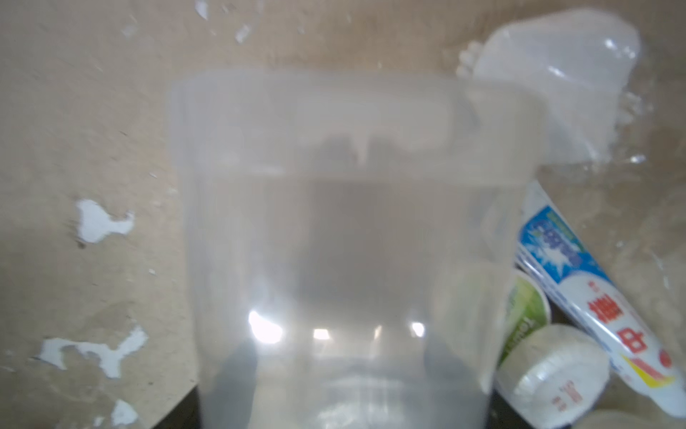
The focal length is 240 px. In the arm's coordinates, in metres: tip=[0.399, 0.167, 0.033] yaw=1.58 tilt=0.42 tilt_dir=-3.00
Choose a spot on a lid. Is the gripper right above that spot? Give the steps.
Lid: at (553, 374)
Going straight down, the gripper lands at: (345, 321)
Offset right in the picture ≈ 0.090 m
Offset up in the picture ≈ -0.014 m
Picture right, in the arm's axes = (cos(yaw), sin(yaw)) = (cos(1.58), sin(1.58)) = (-0.009, 1.000)
Picture up, in the arm's axes = (-sin(yaw), cos(yaw)) = (-1.000, -0.009)
Move = offset right × picture right + offset up × picture up = 0.090 × (-0.009, 1.000) + (-0.014) × (-1.000, -0.009) = (0.013, 0.090) m
Target = tip + move = (0.399, 0.167) + (0.013, 0.090) = (0.412, 0.257) m
Length of the move = √(0.013² + 0.090²) = 0.091 m
Lined up (within 0.02 m)? 0.091 ≥ 0.02, so no
